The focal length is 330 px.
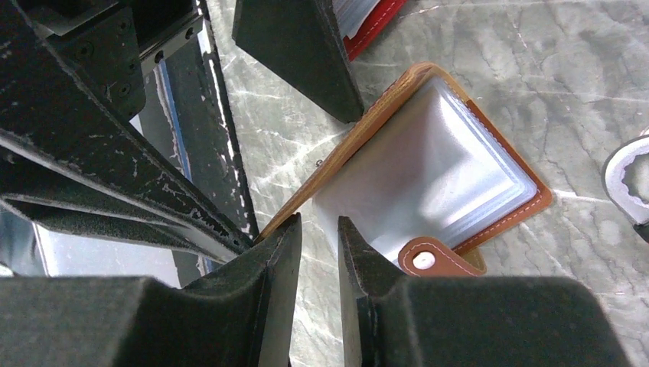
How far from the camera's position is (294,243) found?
12.1 centimetres

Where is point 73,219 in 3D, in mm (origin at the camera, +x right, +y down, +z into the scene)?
(-87, 13, 111)

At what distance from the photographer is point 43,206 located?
106 millimetres

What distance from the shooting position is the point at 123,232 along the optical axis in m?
0.115

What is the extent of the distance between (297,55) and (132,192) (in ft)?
0.330

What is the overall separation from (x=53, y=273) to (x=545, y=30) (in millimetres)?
719

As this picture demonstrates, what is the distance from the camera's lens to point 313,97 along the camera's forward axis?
17.0 centimetres

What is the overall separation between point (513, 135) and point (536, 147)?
1.0 cm

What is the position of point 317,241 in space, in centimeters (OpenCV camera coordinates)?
(-0.8, 4.0, 22.1)

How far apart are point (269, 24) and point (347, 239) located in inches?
4.05

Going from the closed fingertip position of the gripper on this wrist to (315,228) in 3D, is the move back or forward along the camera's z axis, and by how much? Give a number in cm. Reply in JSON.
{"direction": "forward", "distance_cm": 7.0}

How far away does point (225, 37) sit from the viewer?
242mm

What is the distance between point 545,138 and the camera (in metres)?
0.142

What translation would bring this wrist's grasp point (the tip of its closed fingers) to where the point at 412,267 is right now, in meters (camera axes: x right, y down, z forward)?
(0.043, 0.021, 0.003)

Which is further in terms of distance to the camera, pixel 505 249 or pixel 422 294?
pixel 505 249

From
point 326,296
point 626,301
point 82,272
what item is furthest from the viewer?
point 82,272

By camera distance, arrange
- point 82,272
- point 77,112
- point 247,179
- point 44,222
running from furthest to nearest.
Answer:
point 82,272 > point 247,179 > point 44,222 > point 77,112

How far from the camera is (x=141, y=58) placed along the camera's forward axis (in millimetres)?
131

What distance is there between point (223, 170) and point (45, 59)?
0.206m

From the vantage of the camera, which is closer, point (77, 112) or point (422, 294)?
point (422, 294)

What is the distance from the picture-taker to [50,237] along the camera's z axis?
53.4cm

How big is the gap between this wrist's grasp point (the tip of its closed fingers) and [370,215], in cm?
2.8

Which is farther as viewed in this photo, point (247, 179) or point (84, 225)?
point (247, 179)

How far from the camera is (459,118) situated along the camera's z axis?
5.79 inches

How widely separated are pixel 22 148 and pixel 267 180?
0.176 m

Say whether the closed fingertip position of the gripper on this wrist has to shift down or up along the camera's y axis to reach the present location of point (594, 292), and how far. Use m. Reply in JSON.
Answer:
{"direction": "down", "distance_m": 0.028}

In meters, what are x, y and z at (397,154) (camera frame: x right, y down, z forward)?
(0.030, -0.013, 0.151)
